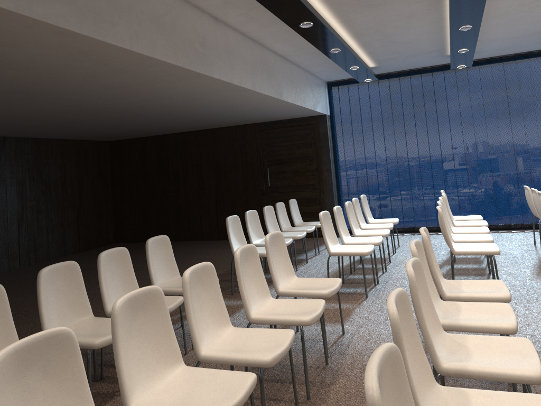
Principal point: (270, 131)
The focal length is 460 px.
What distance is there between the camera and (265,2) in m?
4.17

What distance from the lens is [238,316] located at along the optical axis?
15.1 ft

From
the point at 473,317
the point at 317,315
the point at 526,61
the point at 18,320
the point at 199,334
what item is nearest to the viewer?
the point at 199,334

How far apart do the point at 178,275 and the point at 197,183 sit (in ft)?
19.7

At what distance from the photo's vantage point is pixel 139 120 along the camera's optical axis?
7.93 metres

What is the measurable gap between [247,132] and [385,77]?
3.09 meters

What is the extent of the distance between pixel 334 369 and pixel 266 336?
86cm

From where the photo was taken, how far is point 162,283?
13.8ft

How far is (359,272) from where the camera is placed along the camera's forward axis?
6.06 m

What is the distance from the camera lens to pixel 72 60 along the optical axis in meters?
3.82

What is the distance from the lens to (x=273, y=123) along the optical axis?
9795 millimetres

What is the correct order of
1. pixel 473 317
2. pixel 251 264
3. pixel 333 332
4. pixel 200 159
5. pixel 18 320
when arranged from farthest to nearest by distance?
pixel 200 159 → pixel 18 320 → pixel 333 332 → pixel 251 264 → pixel 473 317

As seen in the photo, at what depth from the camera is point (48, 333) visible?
1719 mm

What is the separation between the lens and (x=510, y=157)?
8.34 metres

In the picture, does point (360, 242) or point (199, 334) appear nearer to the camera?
point (199, 334)

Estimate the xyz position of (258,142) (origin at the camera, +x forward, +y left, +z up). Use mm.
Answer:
(9885, 254, -246)

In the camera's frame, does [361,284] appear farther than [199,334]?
Yes

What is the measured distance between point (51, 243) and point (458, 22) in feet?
27.9

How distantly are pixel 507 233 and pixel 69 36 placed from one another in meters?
7.67

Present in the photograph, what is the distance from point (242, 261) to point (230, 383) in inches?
46.1

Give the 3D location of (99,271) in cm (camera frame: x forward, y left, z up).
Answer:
(353, 130, -107)

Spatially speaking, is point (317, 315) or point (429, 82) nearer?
point (317, 315)

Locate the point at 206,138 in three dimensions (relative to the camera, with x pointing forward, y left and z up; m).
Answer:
(10.34, 1.42, -0.15)
